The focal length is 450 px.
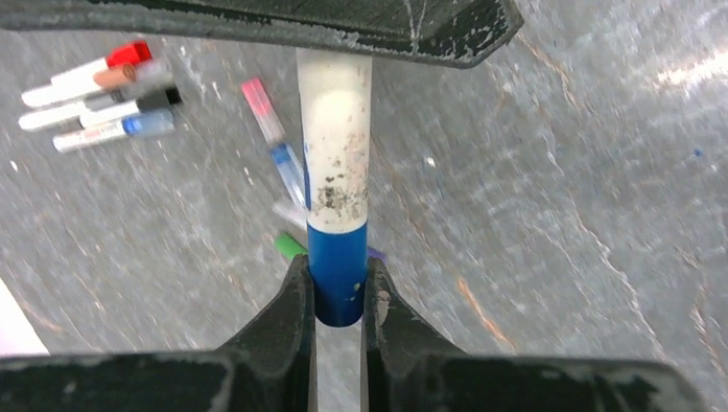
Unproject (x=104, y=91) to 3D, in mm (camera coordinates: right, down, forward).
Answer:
(-191, -84, 325)

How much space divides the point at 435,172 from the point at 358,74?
186 millimetres

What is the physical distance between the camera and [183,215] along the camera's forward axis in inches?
14.14

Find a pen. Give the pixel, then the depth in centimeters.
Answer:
[336,134], 9.3 centimeters

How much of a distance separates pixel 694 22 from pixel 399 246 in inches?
7.40

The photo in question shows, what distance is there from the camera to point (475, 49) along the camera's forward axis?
87 mm

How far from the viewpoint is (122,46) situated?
30.4cm

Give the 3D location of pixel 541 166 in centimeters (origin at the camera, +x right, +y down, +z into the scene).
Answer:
(9.5, -2.1, 24.6)

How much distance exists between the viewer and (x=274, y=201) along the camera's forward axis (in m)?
0.320

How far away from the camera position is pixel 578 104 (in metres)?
0.228

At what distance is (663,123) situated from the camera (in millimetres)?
218

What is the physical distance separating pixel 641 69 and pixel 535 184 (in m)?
0.073

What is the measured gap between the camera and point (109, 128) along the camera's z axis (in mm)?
337

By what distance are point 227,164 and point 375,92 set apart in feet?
0.413

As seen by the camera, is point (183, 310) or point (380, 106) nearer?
point (380, 106)

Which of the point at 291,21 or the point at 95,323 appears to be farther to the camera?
the point at 95,323

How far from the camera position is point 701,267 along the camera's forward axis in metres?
0.238

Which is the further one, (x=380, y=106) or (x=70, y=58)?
(x=70, y=58)

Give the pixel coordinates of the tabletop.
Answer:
(578,218)
